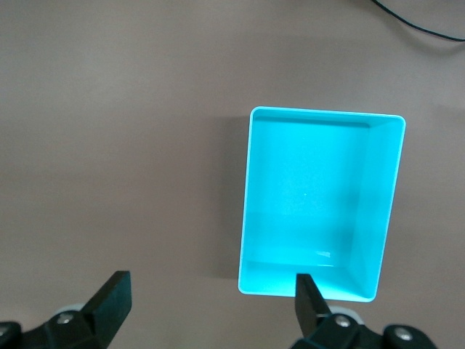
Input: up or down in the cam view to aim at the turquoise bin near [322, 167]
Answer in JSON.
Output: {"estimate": "up"}
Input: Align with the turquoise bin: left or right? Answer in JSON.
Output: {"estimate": "right"}
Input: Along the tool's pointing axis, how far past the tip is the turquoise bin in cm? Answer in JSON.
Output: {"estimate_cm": 38.9}
